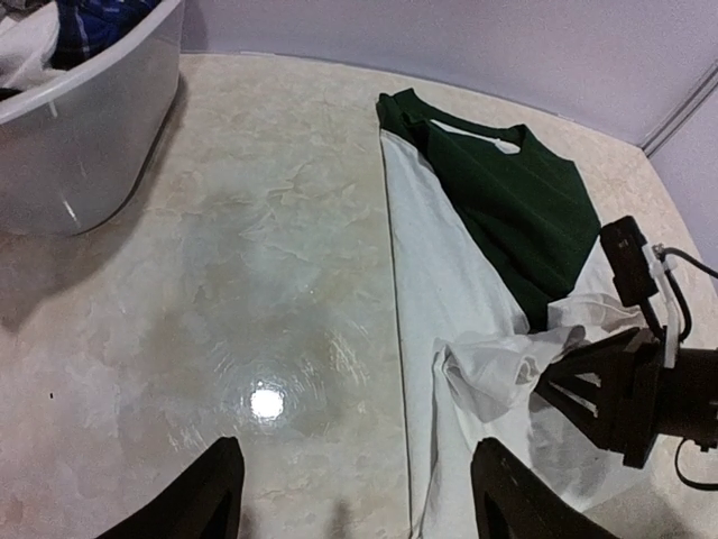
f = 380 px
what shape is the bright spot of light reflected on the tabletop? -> the bright spot is roughly round.
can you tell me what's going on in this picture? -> a black robot gripper on the right is holding part of a green and white shirt on a shiny table, with a bin of clothes at the top left and another gripper's fingers at the bottom edge.
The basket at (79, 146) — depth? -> 17.6 cm.
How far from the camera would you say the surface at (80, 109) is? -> 15.4 cm.
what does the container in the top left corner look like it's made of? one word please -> plastic
